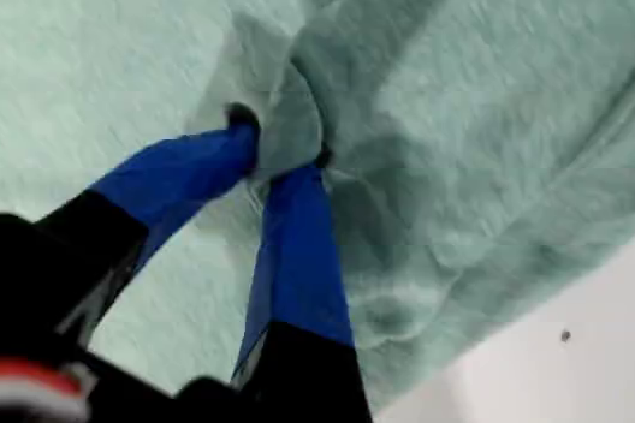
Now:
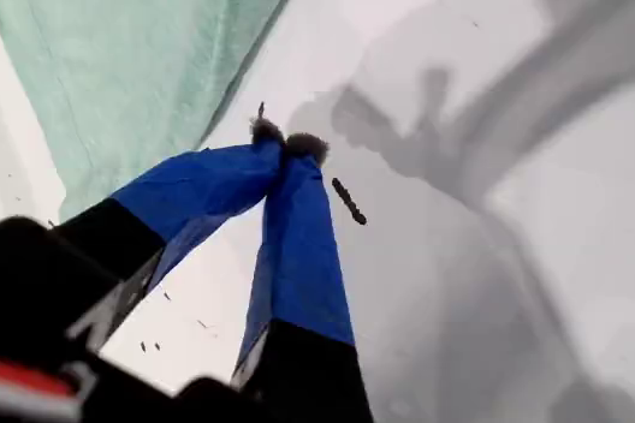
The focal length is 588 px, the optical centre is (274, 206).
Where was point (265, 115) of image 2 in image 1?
hidden
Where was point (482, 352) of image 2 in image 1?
out of view
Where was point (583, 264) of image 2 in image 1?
out of view
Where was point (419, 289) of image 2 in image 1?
out of view
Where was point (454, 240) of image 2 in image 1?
out of view
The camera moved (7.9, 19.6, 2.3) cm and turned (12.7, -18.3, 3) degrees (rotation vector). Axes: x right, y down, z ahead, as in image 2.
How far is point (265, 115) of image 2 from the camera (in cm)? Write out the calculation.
Same point in image 1: hidden, so can't triangulate
Estimated depth ≈ 23.8 cm
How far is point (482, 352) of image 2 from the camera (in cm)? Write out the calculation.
Same point in image 1: out of view, so can't triangulate
Estimated depth ≈ 19.4 cm
